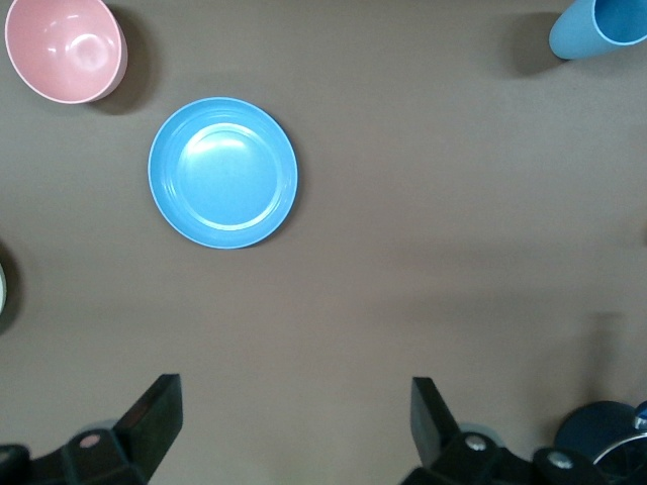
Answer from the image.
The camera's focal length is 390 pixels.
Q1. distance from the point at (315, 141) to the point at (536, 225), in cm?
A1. A straight line from the point at (315, 141) to the point at (536, 225) would be 33.1cm long.

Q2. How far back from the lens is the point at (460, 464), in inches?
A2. Seen from the camera, the point at (460, 464) lies at a depth of 3.8in.

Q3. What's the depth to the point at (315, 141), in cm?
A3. The estimated depth of the point at (315, 141) from the camera is 52.9cm.

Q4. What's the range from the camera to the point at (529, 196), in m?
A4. The camera sees the point at (529, 196) at a depth of 0.542m.

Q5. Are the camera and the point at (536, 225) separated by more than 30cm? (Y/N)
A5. Y

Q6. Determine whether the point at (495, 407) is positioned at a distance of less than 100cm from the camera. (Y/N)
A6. Y

